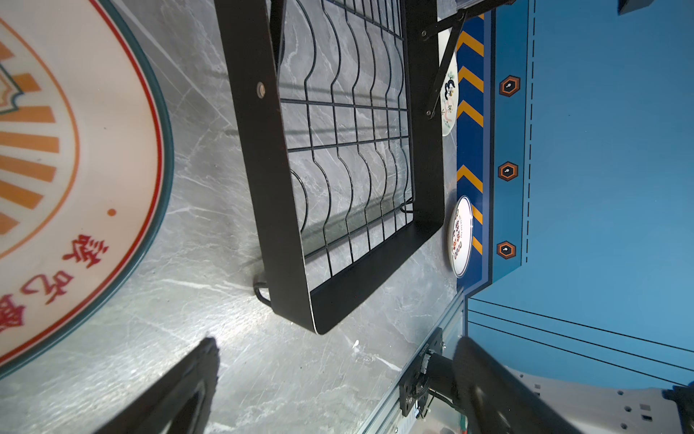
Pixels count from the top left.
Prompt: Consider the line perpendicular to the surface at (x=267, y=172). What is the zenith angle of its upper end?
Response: About 89 deg.

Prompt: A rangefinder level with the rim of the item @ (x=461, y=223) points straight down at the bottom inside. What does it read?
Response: About 1.3 centimetres.

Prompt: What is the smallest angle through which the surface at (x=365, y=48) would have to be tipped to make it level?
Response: About 1 deg.

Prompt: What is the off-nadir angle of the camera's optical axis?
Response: About 51 deg.

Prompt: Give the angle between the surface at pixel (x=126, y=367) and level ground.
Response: About 0 deg.

